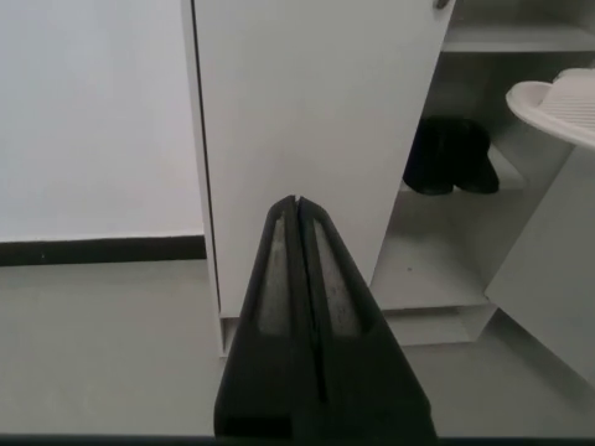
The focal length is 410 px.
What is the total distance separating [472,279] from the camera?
34.02 inches

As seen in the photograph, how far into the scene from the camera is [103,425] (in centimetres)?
69.5

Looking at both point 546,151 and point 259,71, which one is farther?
point 546,151

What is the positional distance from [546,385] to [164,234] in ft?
2.977

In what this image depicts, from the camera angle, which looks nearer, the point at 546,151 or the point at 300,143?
the point at 300,143

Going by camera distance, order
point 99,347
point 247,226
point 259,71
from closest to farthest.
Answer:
1. point 259,71
2. point 247,226
3. point 99,347

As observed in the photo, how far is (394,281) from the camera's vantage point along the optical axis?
0.840 m

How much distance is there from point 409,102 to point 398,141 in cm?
5.4

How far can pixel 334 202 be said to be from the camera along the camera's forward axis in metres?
0.580

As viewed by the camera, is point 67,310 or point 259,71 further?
point 67,310

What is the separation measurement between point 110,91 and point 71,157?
179 millimetres

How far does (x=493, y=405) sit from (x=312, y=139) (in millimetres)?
691

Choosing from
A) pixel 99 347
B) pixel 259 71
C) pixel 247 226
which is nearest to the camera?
pixel 259 71

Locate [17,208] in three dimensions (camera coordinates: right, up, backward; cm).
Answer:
(-62.5, 3.2, -84.8)

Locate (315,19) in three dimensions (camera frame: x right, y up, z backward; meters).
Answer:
(0.017, 0.206, -0.411)

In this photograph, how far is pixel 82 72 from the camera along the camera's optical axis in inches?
27.11

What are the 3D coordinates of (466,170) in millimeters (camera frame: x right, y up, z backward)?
(285, 90, -711)

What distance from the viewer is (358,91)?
47.4 cm

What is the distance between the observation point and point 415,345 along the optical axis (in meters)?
0.904

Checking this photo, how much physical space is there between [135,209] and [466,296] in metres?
0.734

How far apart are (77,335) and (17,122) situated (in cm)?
45.7

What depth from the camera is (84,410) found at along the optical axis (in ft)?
2.405

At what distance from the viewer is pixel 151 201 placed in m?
0.894
